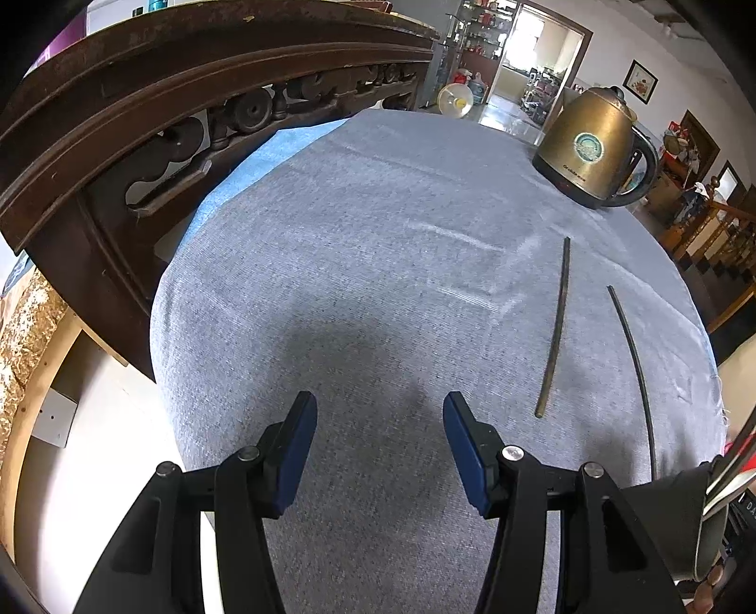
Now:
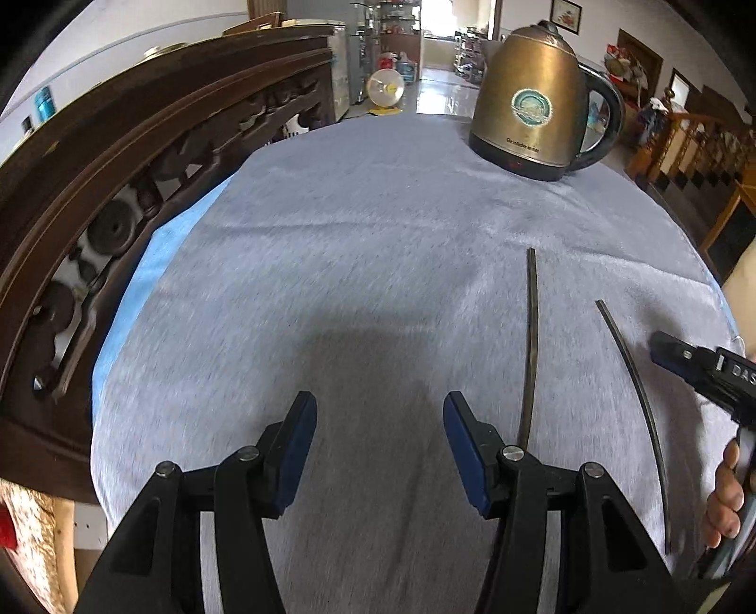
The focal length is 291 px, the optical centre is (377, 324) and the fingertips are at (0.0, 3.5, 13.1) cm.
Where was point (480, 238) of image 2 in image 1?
[535, 216]
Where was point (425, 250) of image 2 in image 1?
[497, 211]
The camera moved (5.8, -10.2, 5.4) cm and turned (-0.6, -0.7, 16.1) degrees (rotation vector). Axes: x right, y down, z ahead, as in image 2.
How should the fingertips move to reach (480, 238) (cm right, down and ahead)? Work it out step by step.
In image 1: (535, 216)
Lens distortion: too large to triangulate
Depth ≈ 24.0 cm
Right of the camera ≈ 9.2 cm
Down from the camera ≈ -7.7 cm
Offset = (right, down, depth) - fingertips = (9.2, -7.7, 24.0) - (0.0, 3.5, 13.1) = (9.2, -11.2, 10.9) cm
Is that point where the fingertips would close? no
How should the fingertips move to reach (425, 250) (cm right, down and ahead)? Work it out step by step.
In image 1: (497, 211)
Lens distortion: too large to triangulate
Depth ≈ 23.0 cm
Right of the camera ≈ 3.9 cm
Down from the camera ≈ -6.0 cm
Offset = (right, down, depth) - fingertips = (3.9, -6.0, 23.0) - (0.0, 3.5, 13.1) = (3.9, -9.5, 9.9) cm
Is that point where the fingertips would close? no
